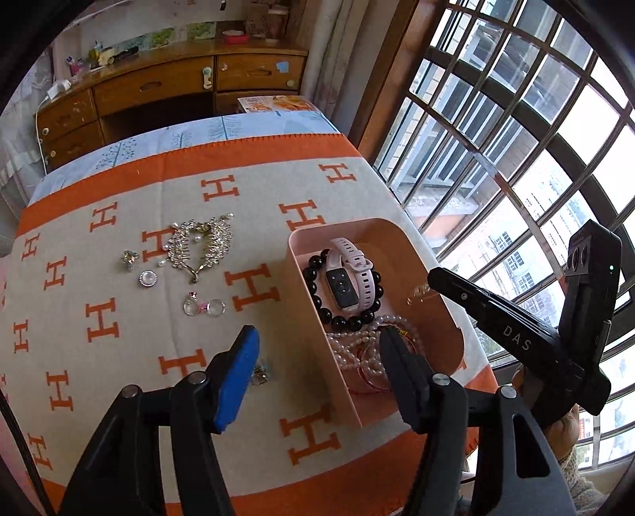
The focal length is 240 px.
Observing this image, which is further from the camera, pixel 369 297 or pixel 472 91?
pixel 472 91

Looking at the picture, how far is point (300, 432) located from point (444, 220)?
1.687 m

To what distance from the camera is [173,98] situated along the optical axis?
0.630 meters

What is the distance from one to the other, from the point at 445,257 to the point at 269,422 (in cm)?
67.7

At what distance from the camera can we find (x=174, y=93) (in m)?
0.608

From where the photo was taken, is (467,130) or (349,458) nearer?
(349,458)

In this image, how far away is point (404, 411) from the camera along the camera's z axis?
0.071 metres

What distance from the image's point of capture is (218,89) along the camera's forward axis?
2.211 ft

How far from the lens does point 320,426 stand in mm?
181

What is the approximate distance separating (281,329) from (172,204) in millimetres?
207

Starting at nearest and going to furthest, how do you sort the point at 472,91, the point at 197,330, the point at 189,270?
1. the point at 197,330
2. the point at 189,270
3. the point at 472,91

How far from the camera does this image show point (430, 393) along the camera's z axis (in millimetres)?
68

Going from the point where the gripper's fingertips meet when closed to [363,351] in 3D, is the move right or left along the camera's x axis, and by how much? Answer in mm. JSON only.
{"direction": "right", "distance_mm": 43}

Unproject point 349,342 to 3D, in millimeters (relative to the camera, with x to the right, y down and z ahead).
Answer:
(30, 66, 215)

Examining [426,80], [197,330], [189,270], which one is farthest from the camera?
[426,80]

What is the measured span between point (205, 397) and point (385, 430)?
0.628ft

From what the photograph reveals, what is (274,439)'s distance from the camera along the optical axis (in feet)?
0.550

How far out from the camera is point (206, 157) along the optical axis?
31.4 centimetres

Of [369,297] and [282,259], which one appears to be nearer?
[369,297]

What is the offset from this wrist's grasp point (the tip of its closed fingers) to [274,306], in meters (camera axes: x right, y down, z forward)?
(-0.040, 0.001, 0.098)

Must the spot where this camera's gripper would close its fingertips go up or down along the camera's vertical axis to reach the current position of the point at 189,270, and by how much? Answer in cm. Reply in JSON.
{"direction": "up", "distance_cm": 3.3}

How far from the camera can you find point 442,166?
4.211 ft

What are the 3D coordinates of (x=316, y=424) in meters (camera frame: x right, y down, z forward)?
(0.001, 0.135, 0.181)

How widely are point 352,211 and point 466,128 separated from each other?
20.14 inches

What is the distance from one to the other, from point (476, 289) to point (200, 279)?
24.5 centimetres

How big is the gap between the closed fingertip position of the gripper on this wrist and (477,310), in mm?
109

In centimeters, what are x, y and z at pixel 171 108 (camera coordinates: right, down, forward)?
(-56.0, -62.0, 66.7)
